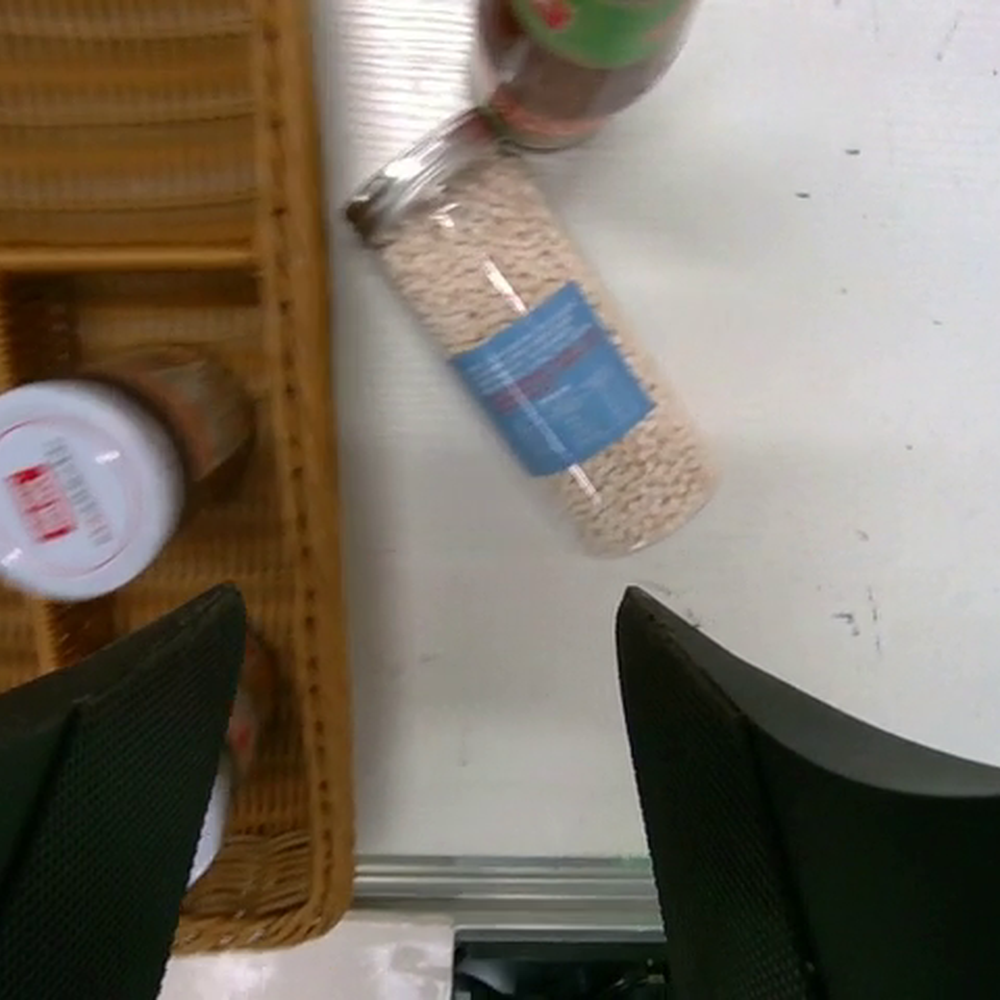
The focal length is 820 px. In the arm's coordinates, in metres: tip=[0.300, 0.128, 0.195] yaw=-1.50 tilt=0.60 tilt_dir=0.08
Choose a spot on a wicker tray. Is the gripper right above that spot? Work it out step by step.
Wicker tray: at (42, 186)
Where the gripper would land: (451, 423)
Offset right in the image: about -0.146 m
Offset up in the image: about 0.087 m
Image right, in the arm's axes = (cos(yaw), sin(yaw)) = (cos(-1.50), sin(-1.50)) = (0.071, -0.997)
Image up, in the arm's axes = (-sin(yaw), cos(yaw)) = (0.997, 0.071)
Move = offset right * image right + offset up * image up = -0.146 * (0.071, -0.997) + 0.087 * (0.997, 0.071) = (0.076, 0.152) m
New position = tip + move = (0.300, 0.128) + (0.076, 0.152) = (0.376, 0.280) m
Length of the move = sqrt(0.076^2 + 0.152^2) = 0.170 m
Lined up (within 0.02 m)? 0.170 >= 0.02, so no
